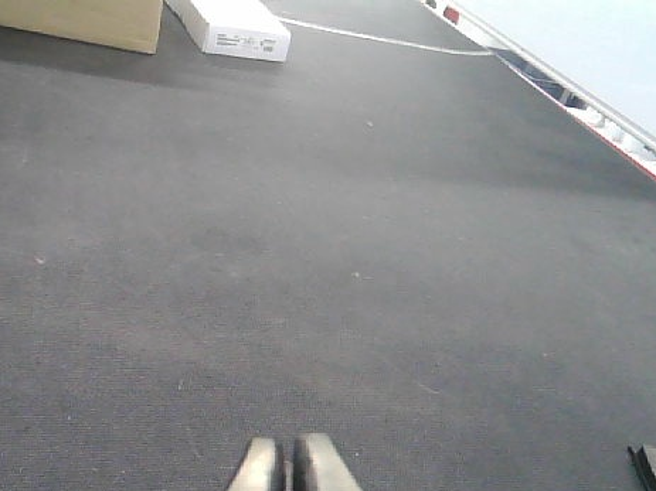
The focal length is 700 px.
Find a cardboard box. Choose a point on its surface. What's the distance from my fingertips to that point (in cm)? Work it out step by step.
Where the fingertips would meet: at (291, 483), depth ~ 12.0 cm
Cardboard box: at (225, 27), depth ~ 105.0 cm
Forward = object depth - fingertip depth = 105.0 - 12.0 = 93.0 cm
Right of the fingertips ~ -9.6 cm
Down from the fingertips ~ -45.1 cm
Straight-line distance = sqrt(forward**2 + right**2 + down**2) = sqrt(93.0**2 + (-9.6)**2 + (-45.1)**2) = 103.8 cm
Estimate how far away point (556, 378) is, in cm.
58.6
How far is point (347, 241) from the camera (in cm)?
69.1
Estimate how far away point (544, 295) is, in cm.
70.0
